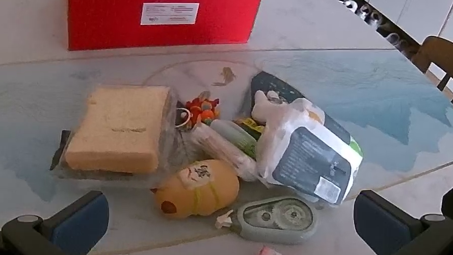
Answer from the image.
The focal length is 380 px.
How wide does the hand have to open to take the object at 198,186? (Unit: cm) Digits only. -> 4.8
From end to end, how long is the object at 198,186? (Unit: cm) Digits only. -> 7.6
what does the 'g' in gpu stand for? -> graphics
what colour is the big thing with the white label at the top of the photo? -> red
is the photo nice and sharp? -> Not really, it's a bit soft and low-res, but you can still make out the main objects.
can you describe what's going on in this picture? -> A bunch of small items, some in clear plastic wrapping, are grouped together on a pale table with a blue painted-looking pattern. There's a tan block, a rounded tan toy-like thing, a grey-green gadget and a few other packaged bits. Dark gripper fingers poke in at the bottom corners, and something red with a white label sits at the back.
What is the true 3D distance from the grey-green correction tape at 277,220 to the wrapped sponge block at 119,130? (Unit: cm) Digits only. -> 16.3
